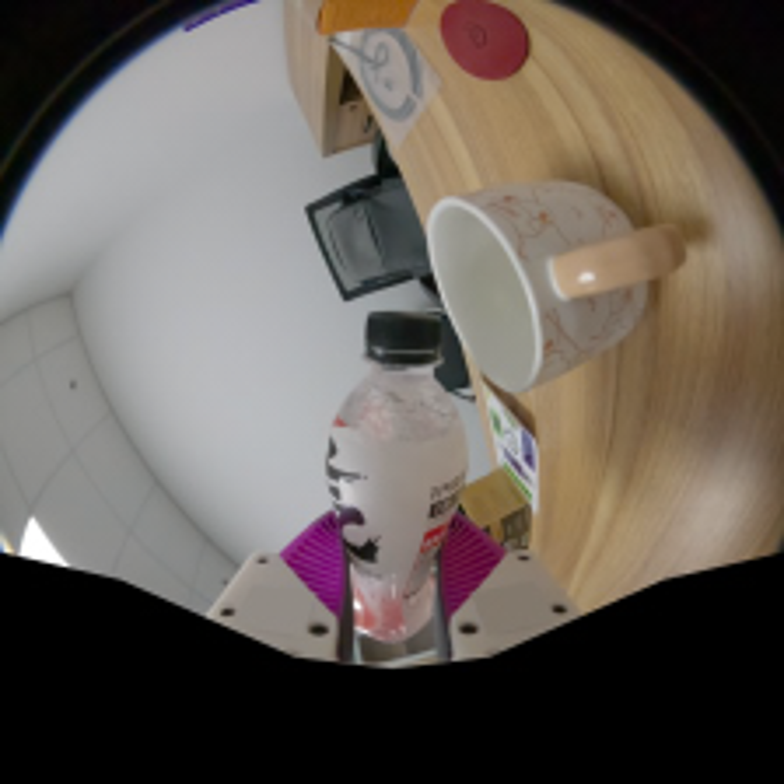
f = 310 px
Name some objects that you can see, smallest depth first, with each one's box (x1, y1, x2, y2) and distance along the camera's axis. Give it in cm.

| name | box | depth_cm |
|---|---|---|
| white mug | [427, 182, 686, 392] | 7.8 |
| cardboard box | [462, 469, 532, 550] | 44.6 |
| black office chair | [304, 133, 469, 396] | 87.5 |

